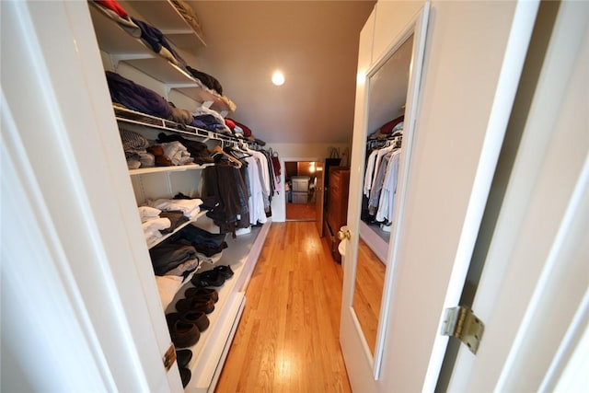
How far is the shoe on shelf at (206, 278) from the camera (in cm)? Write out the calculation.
Edge pixels: (191, 279), (225, 280)
True size ~ 30.6 cm
Size in the image = sqrt((225 - 191)**2 + (280 - 279)**2) = 34 px
Focal length ~ 180 px
Depth = focal length * true size / size in the image = 180 * 30.6 / 34 = 162.0 cm
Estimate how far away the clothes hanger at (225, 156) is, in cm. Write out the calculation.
Edge pixels: (213, 147), (240, 167)
True size ~ 32.7 cm
Size in the image = sqrt((240 - 213)**2 + (167 - 147)**2) = 34 px
Depth = focal length * true size / size in the image = 180 * 32.7 / 34 = 173.1 cm
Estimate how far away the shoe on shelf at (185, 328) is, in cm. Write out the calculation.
Edge pixels: (178, 313), (178, 348)
True size ~ 21.0 cm
Size in the image = 348 - 313 = 35 px
Depth = focal length * true size / size in the image = 180 * 21.0 / 35 = 108.0 cm
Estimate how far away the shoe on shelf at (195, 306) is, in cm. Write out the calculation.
Edge pixels: (175, 305), (215, 307)
True size ~ 29.1 cm
Size in the image = sqrt((215 - 175)**2 + (307 - 305)**2) = 40 px
Depth = focal length * true size / size in the image = 180 * 29.1 / 40 = 130.9 cm
